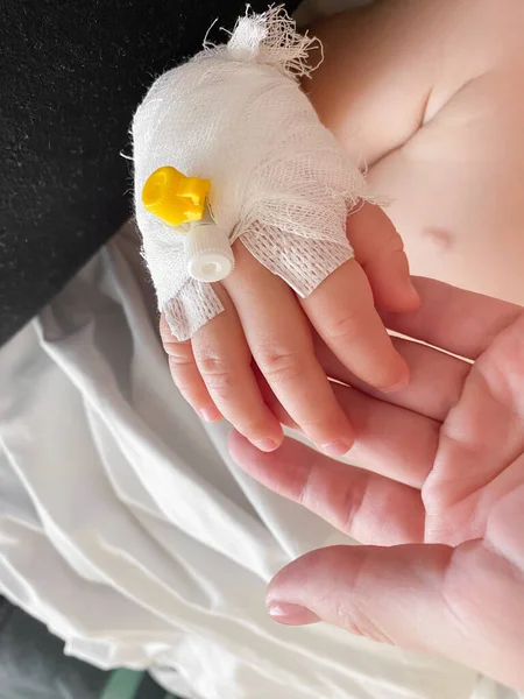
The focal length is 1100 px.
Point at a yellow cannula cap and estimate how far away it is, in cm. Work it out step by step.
Position in the image: (175, 196)
Edge pixels: (143, 188), (205, 204)
Apparent size = sqrt((205 - 143)^2 + (204 - 188)^2) = 64 px
Actual size: about 1.6 cm
Distance from the camera = focal length * actual size / apparent size = 1100 * 1.6 / 64 = 27.5 cm
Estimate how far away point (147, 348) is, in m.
0.40
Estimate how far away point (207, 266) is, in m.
0.28
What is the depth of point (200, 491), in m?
0.39
